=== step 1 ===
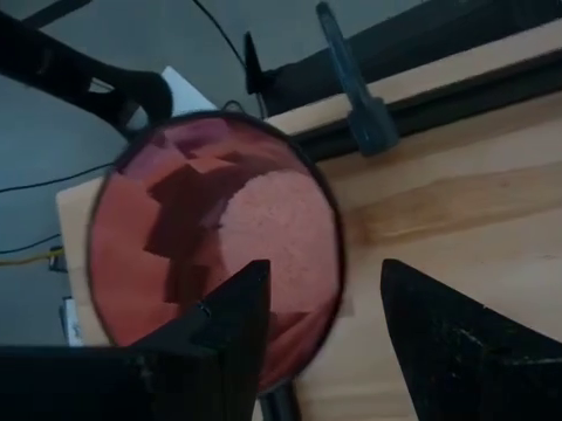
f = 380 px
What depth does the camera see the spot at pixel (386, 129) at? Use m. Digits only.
0.214

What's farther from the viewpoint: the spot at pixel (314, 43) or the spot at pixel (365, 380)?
spot at pixel (314, 43)

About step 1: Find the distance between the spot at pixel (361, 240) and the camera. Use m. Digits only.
0.244

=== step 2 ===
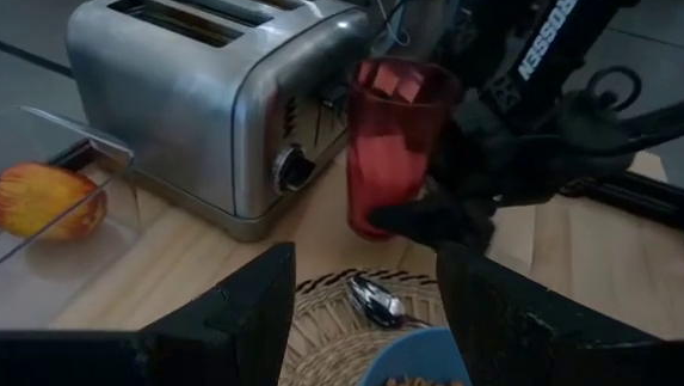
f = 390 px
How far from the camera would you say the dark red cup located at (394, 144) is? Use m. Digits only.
0.316

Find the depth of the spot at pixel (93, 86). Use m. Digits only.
0.384

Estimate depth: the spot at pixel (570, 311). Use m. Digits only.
0.067

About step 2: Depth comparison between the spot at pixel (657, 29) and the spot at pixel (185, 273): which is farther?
spot at pixel (657, 29)

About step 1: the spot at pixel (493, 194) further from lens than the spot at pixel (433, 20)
No

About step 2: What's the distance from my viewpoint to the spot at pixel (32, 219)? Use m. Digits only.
0.334

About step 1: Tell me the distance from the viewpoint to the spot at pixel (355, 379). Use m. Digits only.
0.244

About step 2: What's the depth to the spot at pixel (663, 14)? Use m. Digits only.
4.132

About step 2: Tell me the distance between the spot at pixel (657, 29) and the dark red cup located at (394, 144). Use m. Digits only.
4.890

